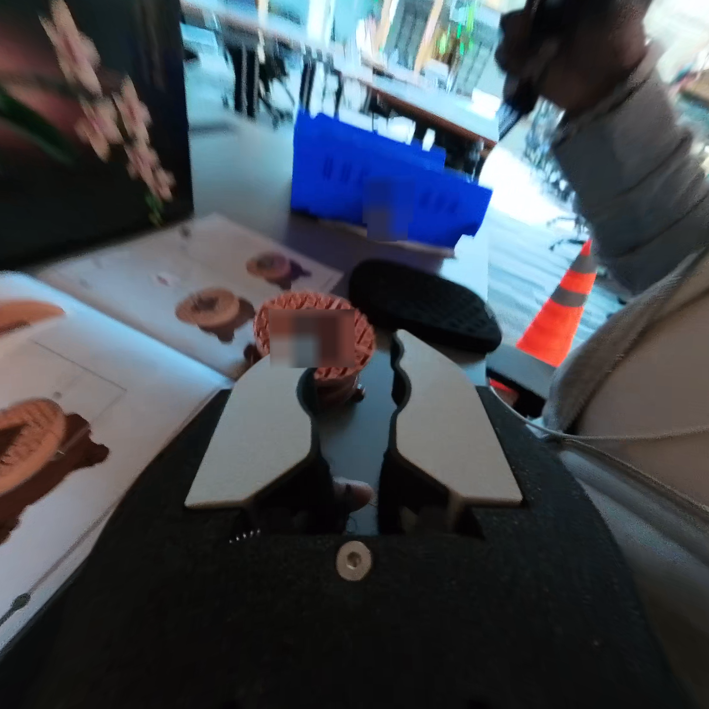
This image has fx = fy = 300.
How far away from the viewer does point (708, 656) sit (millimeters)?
133 mm
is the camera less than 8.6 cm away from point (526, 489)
yes
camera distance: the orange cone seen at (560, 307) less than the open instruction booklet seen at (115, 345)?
no
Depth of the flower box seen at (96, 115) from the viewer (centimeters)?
22 cm
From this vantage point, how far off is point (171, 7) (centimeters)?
23 cm
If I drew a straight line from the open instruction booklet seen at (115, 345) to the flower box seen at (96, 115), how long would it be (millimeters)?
171 mm
